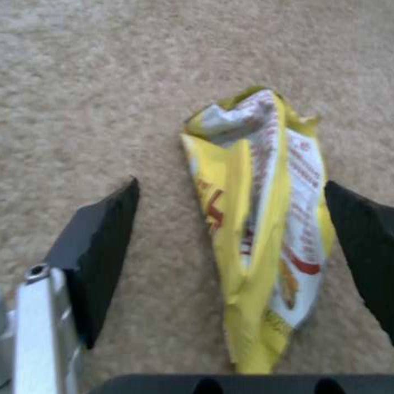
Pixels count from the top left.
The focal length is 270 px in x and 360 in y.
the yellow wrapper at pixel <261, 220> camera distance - 10.5 cm
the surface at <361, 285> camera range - 10.0 cm
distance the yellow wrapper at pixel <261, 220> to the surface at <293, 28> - 21.5 cm
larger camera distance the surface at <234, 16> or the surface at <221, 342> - the surface at <234, 16>
